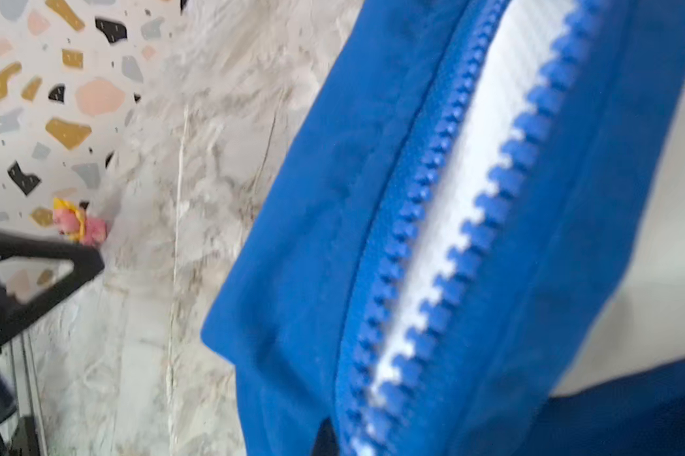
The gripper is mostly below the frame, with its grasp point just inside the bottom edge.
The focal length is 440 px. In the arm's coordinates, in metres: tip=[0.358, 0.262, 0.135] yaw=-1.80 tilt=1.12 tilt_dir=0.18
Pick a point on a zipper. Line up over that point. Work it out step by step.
Zipper: pixel (389, 419)
Spot straight below the gripper: (535, 444)
Offset right in the picture ≈ 0.026 m (as if seen from straight overhead; perspective puts the point's pixel left of the landing spot)
Offset up in the picture ≈ 0.002 m
Picture right, in the arm's axes = (cos(yaw), sin(yaw)) = (cos(-1.80), sin(-1.80)) = (-0.227, -0.974)
Picture up, in the arm's axes = (-sin(yaw), cos(yaw)) = (0.974, -0.227)
Move = offset right * picture right + offset up * picture up = 0.026 * (-0.227, -0.974) + 0.002 * (0.974, -0.227) = (-0.004, -0.026) m
Goal = tip + move = (0.358, 0.262) + (-0.004, -0.026) = (0.354, 0.236) m
Length of the move = sqrt((-0.004)^2 + (-0.026)^2) = 0.026 m
Already lined up (within 0.02 m)? 0.026 >= 0.02, so no
